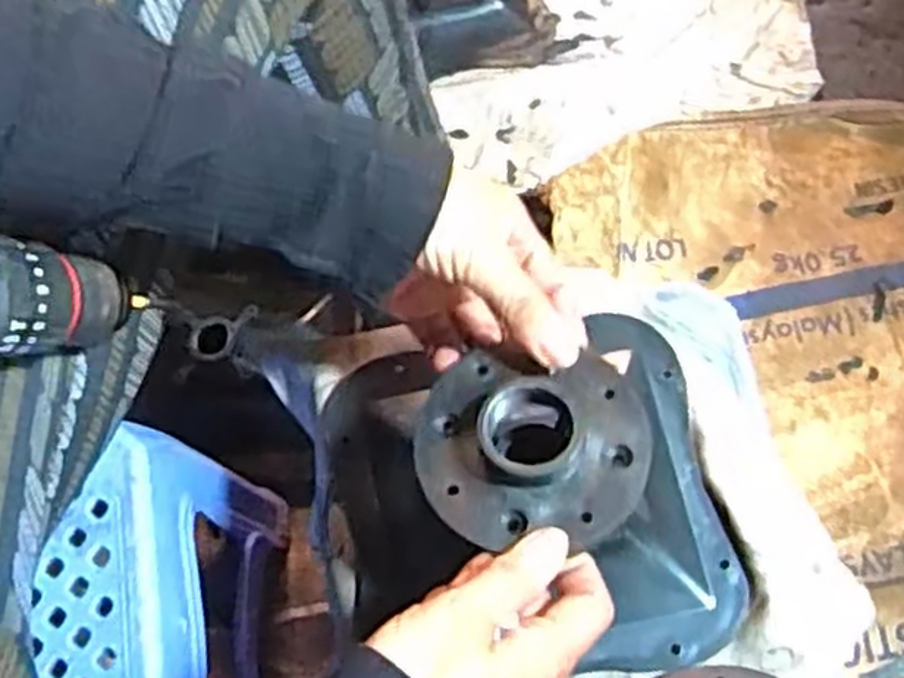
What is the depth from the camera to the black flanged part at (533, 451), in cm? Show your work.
Edges: (412, 446), (654, 446)
True size parallel to the image plane: about 9.8 cm
Apparent size = 654 - 412 = 242 px
Focal length: about 990 px
Depth = focal length * true size / apparent size = 990 * 9.8 / 242 = 40.1 cm
